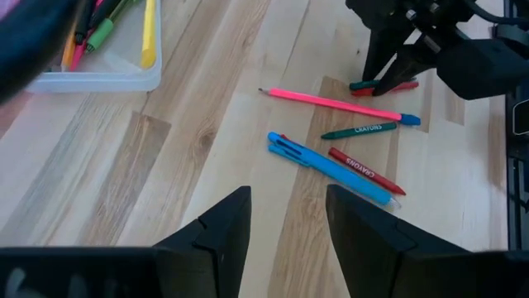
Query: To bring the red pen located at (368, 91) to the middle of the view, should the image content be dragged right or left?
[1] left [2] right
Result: 1
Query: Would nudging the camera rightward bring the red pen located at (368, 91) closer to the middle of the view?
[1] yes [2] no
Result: 1
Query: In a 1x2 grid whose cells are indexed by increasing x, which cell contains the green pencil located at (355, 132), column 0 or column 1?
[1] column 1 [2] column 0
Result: 1
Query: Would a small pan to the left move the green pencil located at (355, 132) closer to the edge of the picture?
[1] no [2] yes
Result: 2
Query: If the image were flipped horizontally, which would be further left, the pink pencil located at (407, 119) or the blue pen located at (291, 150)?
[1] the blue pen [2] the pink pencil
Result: 2
